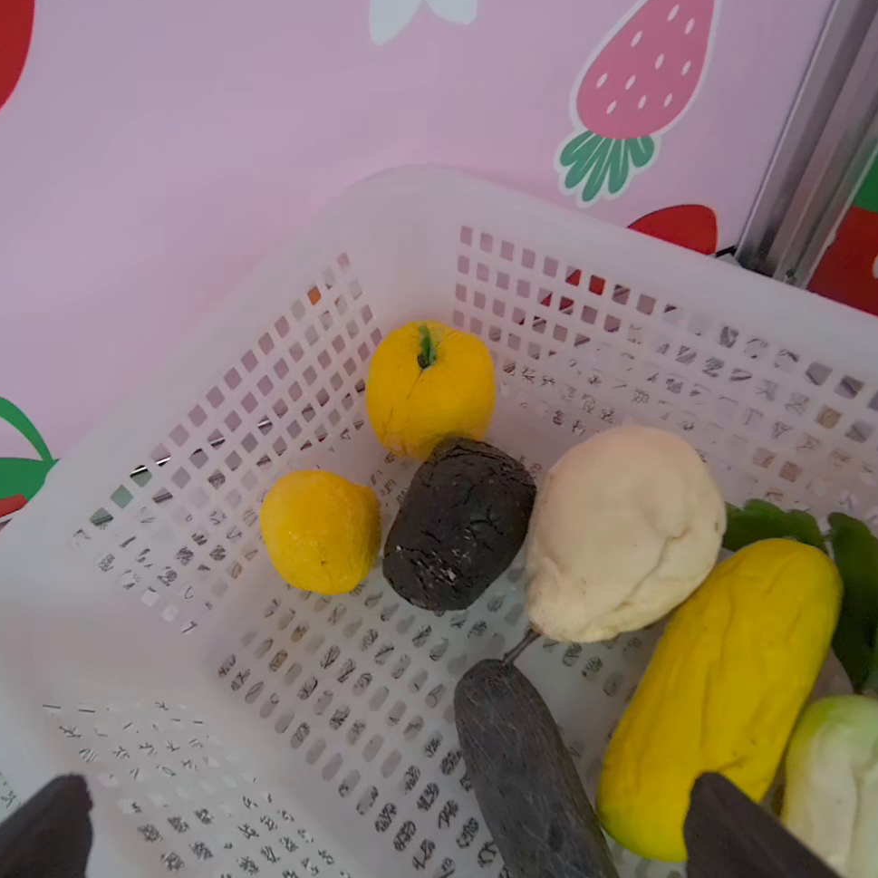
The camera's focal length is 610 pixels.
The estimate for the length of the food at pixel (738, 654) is 12 centimeters.
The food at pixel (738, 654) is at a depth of 20 centimeters.
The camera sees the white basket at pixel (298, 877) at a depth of 20 centimeters.
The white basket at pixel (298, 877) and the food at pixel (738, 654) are 16 centimeters apart.
